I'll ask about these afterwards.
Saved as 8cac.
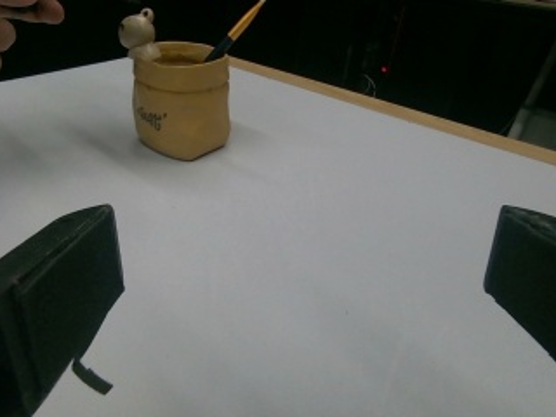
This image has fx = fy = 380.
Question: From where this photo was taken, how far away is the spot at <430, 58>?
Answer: 1588 millimeters.

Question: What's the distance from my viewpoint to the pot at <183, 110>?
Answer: 285 millimeters.

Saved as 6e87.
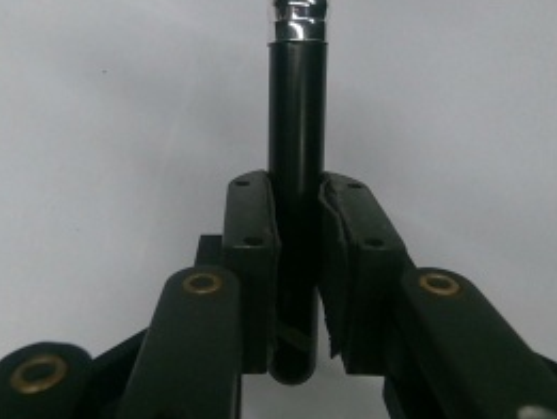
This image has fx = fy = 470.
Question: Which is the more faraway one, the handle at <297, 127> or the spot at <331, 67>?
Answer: The spot at <331, 67>.

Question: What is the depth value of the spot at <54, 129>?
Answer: 146 millimeters.

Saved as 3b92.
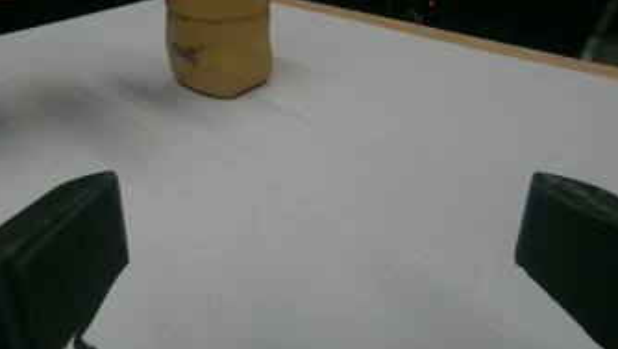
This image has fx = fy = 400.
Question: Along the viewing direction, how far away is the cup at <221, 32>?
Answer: 271 millimeters.

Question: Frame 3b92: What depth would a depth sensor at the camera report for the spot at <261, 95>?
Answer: 306 millimeters.

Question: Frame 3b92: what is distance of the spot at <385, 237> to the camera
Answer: 191 millimeters.

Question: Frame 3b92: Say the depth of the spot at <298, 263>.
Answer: 177 millimeters.

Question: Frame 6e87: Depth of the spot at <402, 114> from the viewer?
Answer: 156 millimeters.

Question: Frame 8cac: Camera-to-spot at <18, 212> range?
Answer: 241 millimeters.

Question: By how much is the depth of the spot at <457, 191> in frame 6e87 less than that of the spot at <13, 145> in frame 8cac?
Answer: 165 millimeters.

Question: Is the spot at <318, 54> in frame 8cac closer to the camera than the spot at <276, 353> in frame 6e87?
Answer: No.

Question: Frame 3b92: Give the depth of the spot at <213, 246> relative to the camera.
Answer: 183 millimeters.

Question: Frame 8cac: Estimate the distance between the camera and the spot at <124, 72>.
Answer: 489 millimeters.

